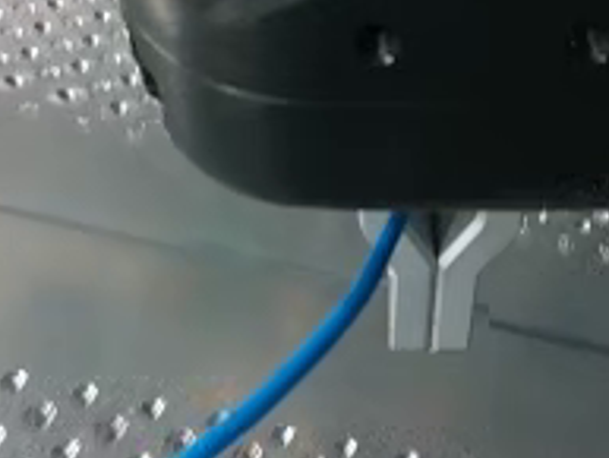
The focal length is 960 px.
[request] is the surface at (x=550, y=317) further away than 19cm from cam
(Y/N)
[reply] Y.
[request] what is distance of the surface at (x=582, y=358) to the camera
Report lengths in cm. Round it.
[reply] Estimated at 35cm.
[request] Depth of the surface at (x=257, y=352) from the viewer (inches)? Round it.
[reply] That's 12in.
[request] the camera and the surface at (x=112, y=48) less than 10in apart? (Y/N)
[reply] N.
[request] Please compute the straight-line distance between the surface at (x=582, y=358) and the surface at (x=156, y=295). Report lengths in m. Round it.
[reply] Approximately 0.16m.
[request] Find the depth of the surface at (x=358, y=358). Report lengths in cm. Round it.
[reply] I'd say 32cm.
